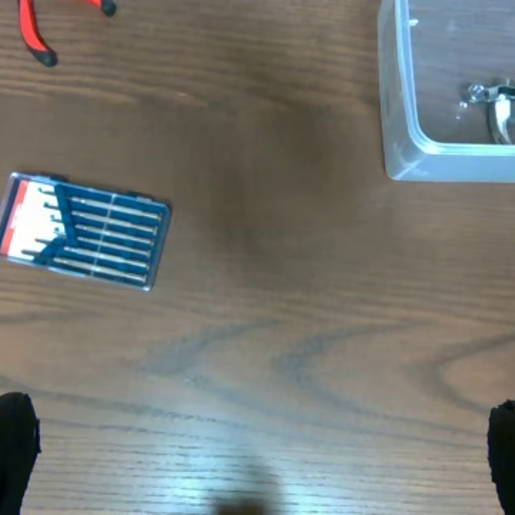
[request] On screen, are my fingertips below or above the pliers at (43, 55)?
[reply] The fingertips appear below the pliers at (43, 55) in the image.
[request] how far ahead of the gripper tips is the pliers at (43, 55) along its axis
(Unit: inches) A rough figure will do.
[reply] The fingertips would draw even with the pliers at (43, 55) after a forward move of 14 inches.
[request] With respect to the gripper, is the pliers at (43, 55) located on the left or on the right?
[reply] Relative to the end effector, the pliers at (43, 55) falls on the left.
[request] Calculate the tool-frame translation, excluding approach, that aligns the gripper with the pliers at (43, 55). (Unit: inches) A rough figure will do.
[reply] In the gripper's own frame, pointing the fingers straight at the pliers at (43, 55) calls for a shift of 7 inches left and 2 inches up.
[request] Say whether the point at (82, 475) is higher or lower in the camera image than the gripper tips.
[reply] In the camera image, the point at (82, 475) appears lower than the gripper tips.
